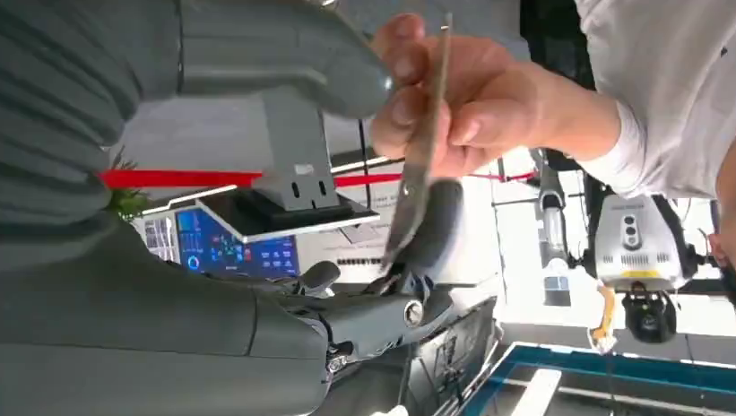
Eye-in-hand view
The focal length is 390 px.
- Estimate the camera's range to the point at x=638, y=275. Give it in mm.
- 1488 mm
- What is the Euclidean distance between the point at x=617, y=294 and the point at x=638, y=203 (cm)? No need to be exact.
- 39 cm
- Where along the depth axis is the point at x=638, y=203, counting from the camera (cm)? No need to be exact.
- 148 cm
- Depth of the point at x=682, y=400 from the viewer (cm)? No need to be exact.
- 335 cm
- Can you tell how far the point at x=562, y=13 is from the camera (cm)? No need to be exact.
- 89 cm
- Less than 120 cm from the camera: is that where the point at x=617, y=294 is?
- No
